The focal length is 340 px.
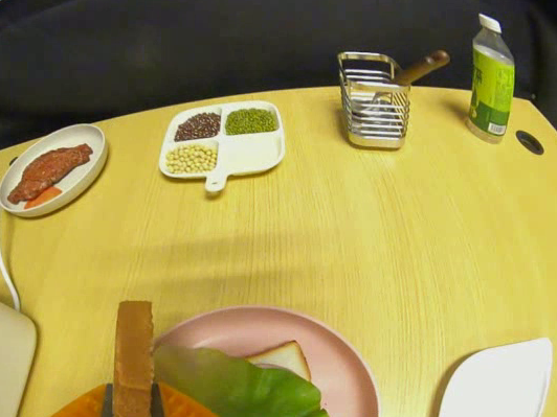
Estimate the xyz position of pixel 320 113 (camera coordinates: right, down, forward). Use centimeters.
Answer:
(7.2, -15.8, 49.2)

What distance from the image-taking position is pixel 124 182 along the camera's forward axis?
0.42 metres

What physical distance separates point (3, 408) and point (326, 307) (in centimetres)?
30.9

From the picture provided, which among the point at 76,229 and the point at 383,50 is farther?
the point at 383,50

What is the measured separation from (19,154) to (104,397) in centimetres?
65.8

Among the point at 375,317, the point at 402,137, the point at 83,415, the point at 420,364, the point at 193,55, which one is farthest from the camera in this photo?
the point at 193,55

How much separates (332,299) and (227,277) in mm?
101

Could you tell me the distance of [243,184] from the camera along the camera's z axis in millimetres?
401

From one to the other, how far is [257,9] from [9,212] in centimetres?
54.2

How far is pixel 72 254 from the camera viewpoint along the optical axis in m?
0.34

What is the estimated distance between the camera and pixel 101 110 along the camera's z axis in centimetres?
57.2

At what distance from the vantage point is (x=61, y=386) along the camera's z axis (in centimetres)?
22.7

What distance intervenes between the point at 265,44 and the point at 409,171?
1.057 feet

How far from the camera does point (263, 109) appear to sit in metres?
0.48

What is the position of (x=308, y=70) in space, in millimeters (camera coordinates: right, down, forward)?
(74, -271, 560)

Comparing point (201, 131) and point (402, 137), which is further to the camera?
point (201, 131)

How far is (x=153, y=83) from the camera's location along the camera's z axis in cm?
54.6

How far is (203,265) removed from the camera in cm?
32.4

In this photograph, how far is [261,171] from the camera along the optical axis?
0.41 metres

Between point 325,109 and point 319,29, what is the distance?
16.7 cm

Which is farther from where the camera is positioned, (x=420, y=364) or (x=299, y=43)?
(x=299, y=43)

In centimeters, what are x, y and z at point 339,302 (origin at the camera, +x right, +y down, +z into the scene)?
(5.8, 8.9, 29.0)

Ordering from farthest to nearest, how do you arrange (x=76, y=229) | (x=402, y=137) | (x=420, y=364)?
(x=402, y=137), (x=76, y=229), (x=420, y=364)
